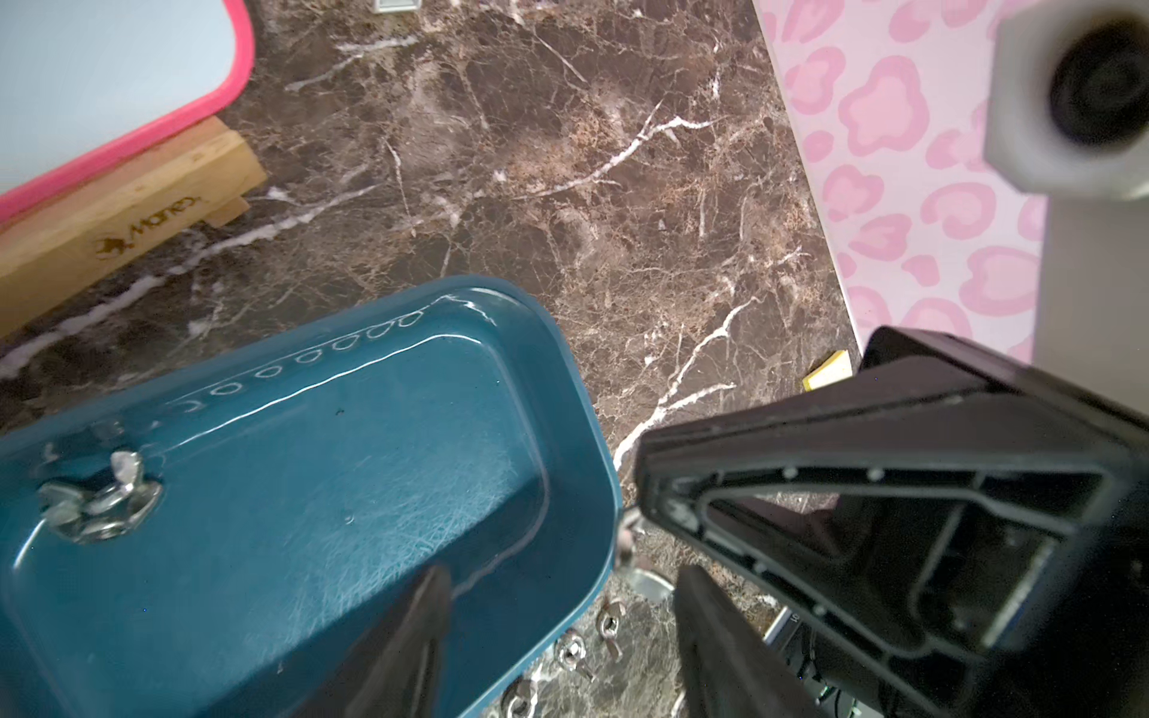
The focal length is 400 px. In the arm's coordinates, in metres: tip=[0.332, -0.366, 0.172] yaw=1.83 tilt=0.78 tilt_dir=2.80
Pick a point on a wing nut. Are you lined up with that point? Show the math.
Wing nut: at (99, 497)
Where the gripper would land, going straight down: (430, 491)
Offset right in the picture ≈ -0.130 m
Offset up in the picture ≈ 0.010 m
Picture right, in the arm's axes = (cos(yaw), sin(yaw)) = (cos(1.83), sin(1.83)) = (-0.256, 0.967)
Picture up, in the arm's axes = (-sin(yaw), cos(yaw)) = (-0.967, -0.256)
Move = offset right · picture right + offset up · picture up = -0.130 · (-0.256, 0.967) + 0.010 · (-0.967, -0.256) = (0.024, -0.128) m
New position = tip + move = (0.332, -0.366) + (0.024, -0.128) = (0.356, -0.494) m
Length of the move = √(0.024² + (-0.128)²) = 0.130 m
Lined up (within 0.02 m)? 0.130 ≥ 0.02, so no
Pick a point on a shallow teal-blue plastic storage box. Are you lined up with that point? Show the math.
Shallow teal-blue plastic storage box: at (578, 398)
Where the gripper would land, going straight down: (430, 491)
Offset right in the picture ≈ 0.059 m
Offset up in the picture ≈ 0.047 m
Picture right, in the arm's axes = (cos(yaw), sin(yaw)) = (cos(1.83), sin(1.83)) = (-0.256, 0.967)
Picture up, in the arm's axes = (-sin(yaw), cos(yaw)) = (-0.967, -0.256)
Move = offset right · picture right + offset up · picture up = 0.059 · (-0.256, 0.967) + 0.047 · (-0.967, -0.256) = (-0.061, 0.045) m
New position = tip + move = (0.332, -0.366) + (-0.061, 0.045) = (0.271, -0.321) m
Length of the move = √((-0.061)² + 0.045²) = 0.076 m
Lined up (within 0.02 m)? 0.076 ≥ 0.02, so no
